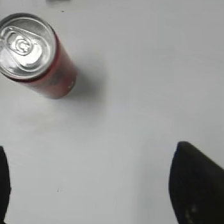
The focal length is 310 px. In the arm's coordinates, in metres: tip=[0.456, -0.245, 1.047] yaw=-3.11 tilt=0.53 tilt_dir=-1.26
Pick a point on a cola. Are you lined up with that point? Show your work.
Cola: pixel (33, 56)
Spot straight below the gripper: (120, 142)
Error right in the image ≈ -0.060 m
Error up in the image ≈ 0.073 m
Image right, in the arm's axes = (cos(yaw), sin(yaw)) = (cos(-3.11), sin(-3.11)) = (-1.000, -0.032)
Image up, in the arm's axes = (-sin(yaw), cos(yaw)) = (0.032, -1.000)
Move = error right × image right + error up × image up = -0.060 × (-1.000, -0.032) + 0.073 × (0.032, -1.000) = (0.062, -0.071) m
New position = tip + move = (0.456, -0.245) + (0.062, -0.071) = (0.518, -0.316) m
Distance to move = √(0.062² + (-0.071)²) = 0.094 m
Lined up (within 0.02 m)? 0.094 ≥ 0.02, so no
